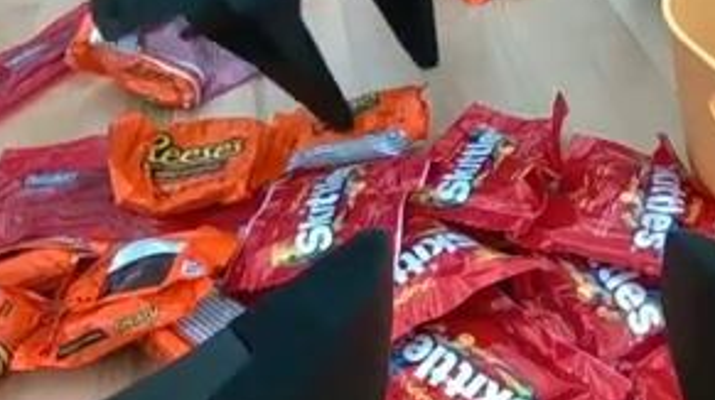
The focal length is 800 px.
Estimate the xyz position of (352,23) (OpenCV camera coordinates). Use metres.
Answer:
(-0.002, -0.099, 0.444)

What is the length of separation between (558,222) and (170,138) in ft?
0.590

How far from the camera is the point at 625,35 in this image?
0.387 meters

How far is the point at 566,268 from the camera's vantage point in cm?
27.5

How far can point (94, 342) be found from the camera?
29.8cm

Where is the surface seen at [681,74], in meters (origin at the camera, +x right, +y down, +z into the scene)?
(0.113, -0.043, 0.264)

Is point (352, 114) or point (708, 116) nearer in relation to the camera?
point (708, 116)

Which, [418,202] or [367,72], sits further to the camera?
[367,72]

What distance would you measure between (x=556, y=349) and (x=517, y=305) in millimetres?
21

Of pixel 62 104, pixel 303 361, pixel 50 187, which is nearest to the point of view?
pixel 303 361

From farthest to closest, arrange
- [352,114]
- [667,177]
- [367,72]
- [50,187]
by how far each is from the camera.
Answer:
[367,72]
[50,187]
[352,114]
[667,177]

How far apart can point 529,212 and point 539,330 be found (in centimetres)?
4.5

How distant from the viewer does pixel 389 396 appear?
0.854 ft

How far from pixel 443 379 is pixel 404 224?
0.064m

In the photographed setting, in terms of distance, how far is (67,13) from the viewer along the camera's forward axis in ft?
1.652

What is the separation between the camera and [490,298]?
0.278m

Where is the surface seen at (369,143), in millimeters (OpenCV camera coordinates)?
(6, -25, 346)

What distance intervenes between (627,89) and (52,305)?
25.7 cm

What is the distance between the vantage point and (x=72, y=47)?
450mm

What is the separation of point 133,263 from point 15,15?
0.297 metres

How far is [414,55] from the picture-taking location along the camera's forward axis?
1.238 feet

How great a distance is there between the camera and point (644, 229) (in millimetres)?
272

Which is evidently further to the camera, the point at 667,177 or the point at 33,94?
the point at 33,94
